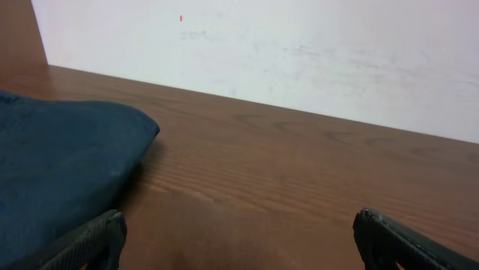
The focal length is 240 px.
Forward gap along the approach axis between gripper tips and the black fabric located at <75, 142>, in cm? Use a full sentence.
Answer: Moving straight along its axis, the tool tip reaches the level of the black fabric located at <75, 142> after 15.5 cm.
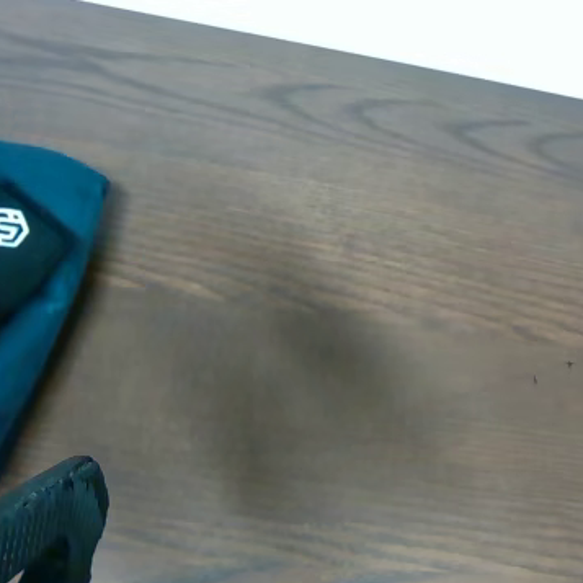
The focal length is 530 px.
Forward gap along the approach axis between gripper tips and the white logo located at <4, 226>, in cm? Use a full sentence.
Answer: Moving straight along its axis, the tool tip reaches the level of the white logo located at <4, 226> after 20.9 cm.
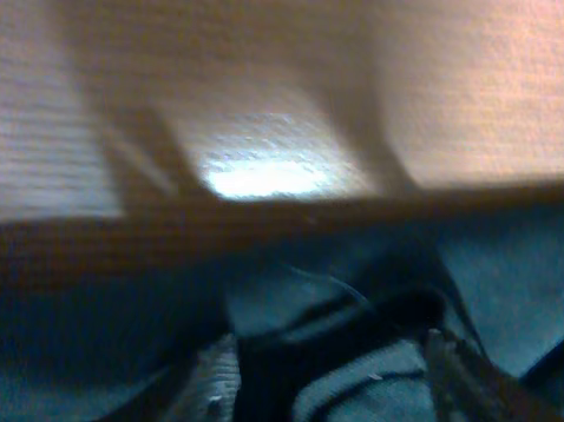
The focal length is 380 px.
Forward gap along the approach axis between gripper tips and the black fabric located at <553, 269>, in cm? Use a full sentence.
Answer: Moving straight along its axis, the tool tip reaches the level of the black fabric located at <553, 269> after 4.0 cm.
